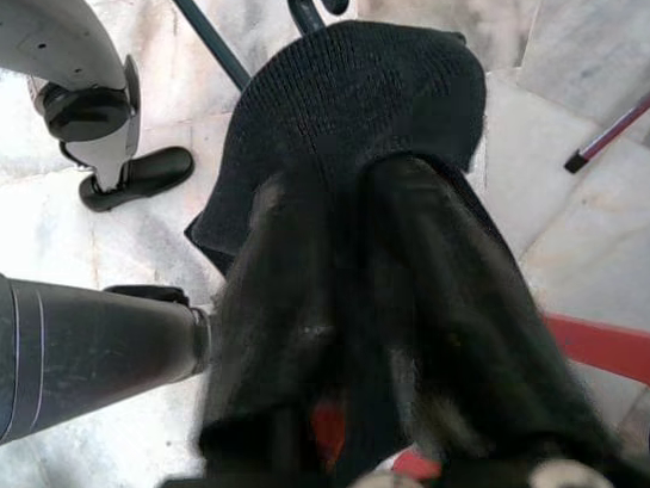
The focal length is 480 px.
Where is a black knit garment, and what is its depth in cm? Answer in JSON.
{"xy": [358, 94], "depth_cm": 8.8}
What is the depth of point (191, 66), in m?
0.819
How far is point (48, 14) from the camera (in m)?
0.336
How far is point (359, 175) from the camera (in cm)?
8.8
